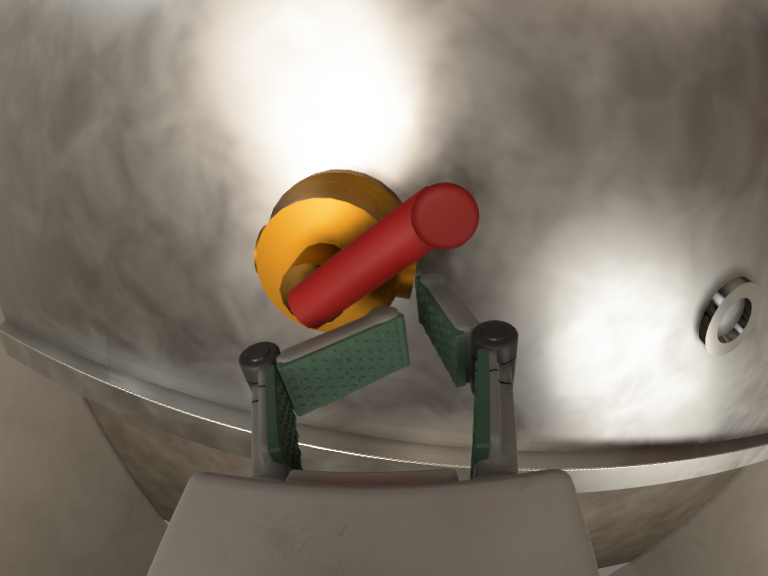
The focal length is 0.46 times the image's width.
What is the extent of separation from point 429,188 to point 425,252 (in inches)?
0.87

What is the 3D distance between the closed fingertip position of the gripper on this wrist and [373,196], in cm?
5.3

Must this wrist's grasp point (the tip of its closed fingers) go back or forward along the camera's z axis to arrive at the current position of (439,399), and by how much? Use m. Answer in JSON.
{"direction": "forward", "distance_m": 0.085}

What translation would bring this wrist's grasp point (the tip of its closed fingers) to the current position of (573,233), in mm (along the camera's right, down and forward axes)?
(99, -40, 19)

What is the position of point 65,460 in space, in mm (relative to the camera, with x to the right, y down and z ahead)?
(-2177, 1179, 1535)

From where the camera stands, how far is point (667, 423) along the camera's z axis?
0.25 meters

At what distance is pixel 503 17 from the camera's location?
129mm

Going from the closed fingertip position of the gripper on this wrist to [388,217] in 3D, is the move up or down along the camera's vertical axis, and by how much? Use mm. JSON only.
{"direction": "up", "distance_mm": 32}

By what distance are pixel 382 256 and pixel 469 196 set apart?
3.2 centimetres

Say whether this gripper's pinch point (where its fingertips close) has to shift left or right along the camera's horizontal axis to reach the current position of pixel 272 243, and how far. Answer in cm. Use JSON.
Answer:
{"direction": "left", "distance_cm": 5.6}

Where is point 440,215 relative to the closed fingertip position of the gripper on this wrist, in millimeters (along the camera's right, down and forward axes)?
(10, -30, -60)

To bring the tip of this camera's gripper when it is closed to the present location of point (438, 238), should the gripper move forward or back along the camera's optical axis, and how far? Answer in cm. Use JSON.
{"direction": "back", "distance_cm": 5.7}

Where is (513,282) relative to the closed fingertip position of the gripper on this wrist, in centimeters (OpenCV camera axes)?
(6.8, -1.3, 3.7)

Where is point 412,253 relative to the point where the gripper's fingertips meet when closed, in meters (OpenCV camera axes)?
(0.003, -0.021, -0.049)

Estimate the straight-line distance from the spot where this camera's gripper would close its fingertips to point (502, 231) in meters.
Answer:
0.07

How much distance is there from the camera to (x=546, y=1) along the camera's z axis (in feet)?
0.40

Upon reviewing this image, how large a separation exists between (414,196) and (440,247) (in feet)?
0.06

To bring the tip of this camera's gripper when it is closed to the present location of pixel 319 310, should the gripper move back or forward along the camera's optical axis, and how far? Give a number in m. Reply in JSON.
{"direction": "back", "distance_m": 0.037}

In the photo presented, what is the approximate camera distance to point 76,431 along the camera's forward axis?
1688mm

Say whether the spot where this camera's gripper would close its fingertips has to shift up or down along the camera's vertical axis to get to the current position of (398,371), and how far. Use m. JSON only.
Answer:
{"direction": "down", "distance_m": 0.046}
